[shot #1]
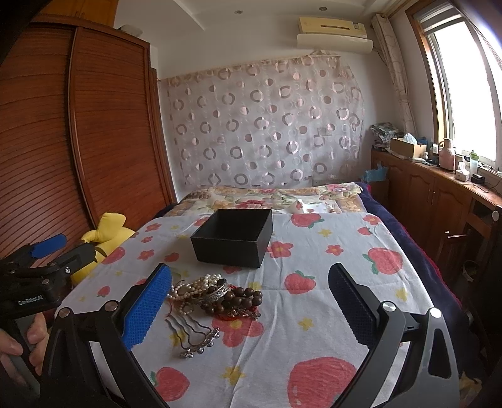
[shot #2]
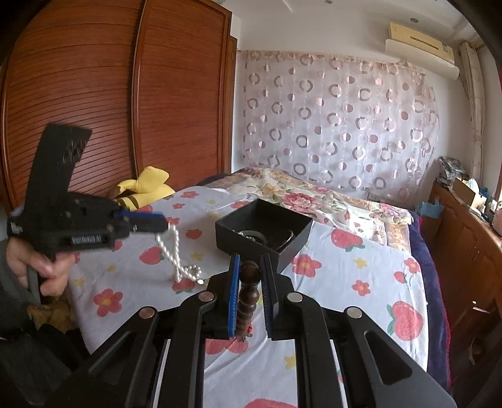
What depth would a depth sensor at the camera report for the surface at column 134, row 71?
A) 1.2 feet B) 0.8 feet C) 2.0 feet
C) 2.0 feet
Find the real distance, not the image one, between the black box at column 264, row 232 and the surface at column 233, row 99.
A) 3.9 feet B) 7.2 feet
B) 7.2 feet
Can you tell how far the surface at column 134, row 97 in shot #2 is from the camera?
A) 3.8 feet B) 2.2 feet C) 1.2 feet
B) 2.2 feet
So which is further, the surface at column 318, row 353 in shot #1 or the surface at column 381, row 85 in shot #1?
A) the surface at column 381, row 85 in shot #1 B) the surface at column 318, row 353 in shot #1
A) the surface at column 381, row 85 in shot #1
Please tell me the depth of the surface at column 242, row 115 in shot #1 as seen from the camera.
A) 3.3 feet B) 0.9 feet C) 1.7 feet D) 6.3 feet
D) 6.3 feet
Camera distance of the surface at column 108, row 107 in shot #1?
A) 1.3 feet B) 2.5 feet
B) 2.5 feet
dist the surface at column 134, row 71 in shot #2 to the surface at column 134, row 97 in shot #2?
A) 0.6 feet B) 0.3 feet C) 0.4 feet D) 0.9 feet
C) 0.4 feet
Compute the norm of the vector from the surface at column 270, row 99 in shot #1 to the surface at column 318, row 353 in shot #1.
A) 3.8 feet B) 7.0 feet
B) 7.0 feet
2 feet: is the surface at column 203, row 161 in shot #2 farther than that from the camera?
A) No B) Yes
B) Yes
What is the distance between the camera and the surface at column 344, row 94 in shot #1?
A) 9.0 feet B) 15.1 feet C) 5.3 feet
C) 5.3 feet
